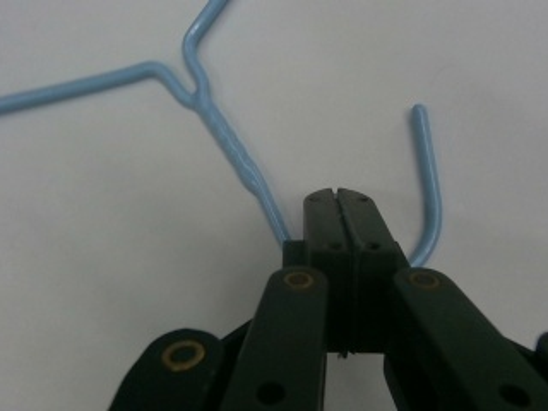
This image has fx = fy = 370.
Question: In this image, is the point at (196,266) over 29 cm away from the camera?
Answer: nope

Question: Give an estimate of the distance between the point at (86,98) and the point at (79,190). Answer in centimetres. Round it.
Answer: 3 cm

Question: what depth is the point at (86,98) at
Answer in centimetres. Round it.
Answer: 13 cm

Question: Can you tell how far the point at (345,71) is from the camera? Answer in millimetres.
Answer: 119 mm

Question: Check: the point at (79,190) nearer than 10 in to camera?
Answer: yep

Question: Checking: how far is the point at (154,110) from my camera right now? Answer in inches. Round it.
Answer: 5 in

